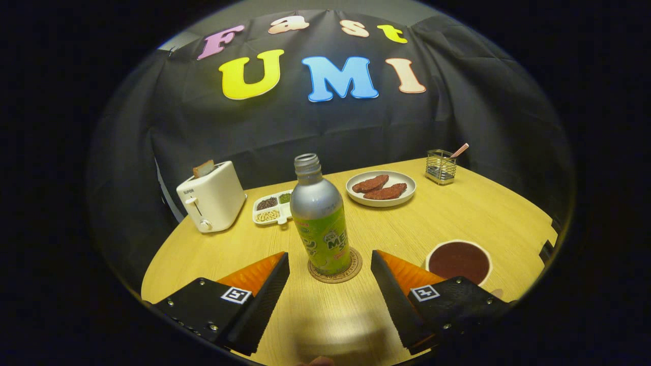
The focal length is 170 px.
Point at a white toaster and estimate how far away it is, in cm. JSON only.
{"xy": [211, 195], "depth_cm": 31.6}
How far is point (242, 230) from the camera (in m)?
0.364
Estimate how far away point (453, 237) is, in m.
0.243
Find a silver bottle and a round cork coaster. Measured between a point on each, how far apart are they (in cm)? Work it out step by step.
Silver bottle: at (320, 216), depth ≈ 16.1 cm
Round cork coaster: at (335, 272), depth ≈ 21.8 cm
Gap across the image ≈ 11.3 cm
Depth gap = 21.8 − 16.1 = 5.7 cm
Straight-line distance = √(gap across the image² + depth gap²) = √(11.3² + 5.7²) = 12.7 cm
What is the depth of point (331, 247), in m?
0.186
